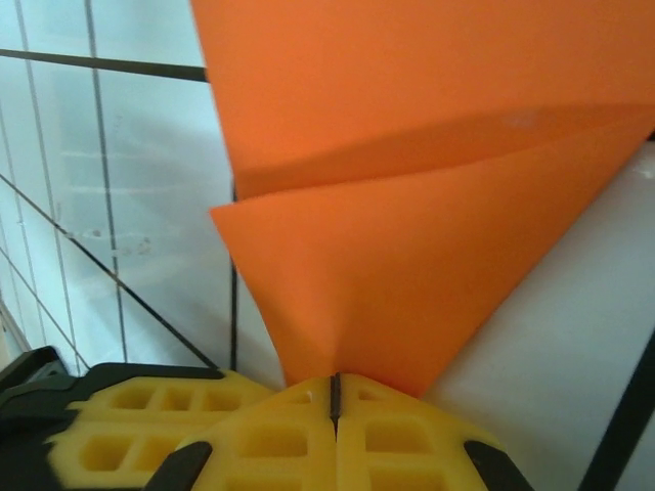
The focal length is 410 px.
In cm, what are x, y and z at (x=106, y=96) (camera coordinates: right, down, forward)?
(-9.0, -6.3, 16.4)

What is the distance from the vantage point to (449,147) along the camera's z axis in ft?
0.221

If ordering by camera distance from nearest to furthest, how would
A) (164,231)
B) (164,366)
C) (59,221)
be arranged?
(164,366) < (164,231) < (59,221)

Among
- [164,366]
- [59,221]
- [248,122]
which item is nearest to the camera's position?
[248,122]

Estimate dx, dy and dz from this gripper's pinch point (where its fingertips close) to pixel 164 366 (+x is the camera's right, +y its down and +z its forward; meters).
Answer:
(-0.052, 0.001, 0.030)

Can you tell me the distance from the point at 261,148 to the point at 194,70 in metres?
0.039

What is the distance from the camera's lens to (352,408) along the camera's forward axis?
7.4 cm

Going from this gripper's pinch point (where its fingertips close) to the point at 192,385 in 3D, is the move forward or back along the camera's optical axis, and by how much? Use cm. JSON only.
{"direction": "forward", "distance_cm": 2.3}

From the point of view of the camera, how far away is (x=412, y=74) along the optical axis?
7.0 cm

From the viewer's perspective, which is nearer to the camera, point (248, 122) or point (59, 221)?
point (248, 122)

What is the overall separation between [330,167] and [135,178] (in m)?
0.109

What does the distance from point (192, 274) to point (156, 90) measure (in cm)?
6.4

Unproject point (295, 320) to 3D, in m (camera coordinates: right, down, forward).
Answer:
(-0.008, 0.018, 0.100)

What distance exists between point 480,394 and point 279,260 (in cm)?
5.3

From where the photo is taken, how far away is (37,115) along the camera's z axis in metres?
0.237

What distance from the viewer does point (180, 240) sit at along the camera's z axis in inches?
5.78

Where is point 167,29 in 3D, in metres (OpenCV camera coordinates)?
(-0.049, -0.068, 0.123)

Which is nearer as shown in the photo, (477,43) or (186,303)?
(477,43)

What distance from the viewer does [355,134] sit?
3.15 inches

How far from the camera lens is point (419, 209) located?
6.9 cm

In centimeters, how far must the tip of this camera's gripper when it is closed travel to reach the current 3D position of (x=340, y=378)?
1.0

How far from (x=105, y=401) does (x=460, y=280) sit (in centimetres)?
9.5

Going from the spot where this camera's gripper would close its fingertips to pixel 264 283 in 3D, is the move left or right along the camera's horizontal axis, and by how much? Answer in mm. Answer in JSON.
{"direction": "left", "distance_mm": 18}

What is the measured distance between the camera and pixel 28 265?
35.8 centimetres

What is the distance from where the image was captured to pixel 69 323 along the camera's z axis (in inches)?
11.75

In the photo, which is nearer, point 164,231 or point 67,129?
point 164,231
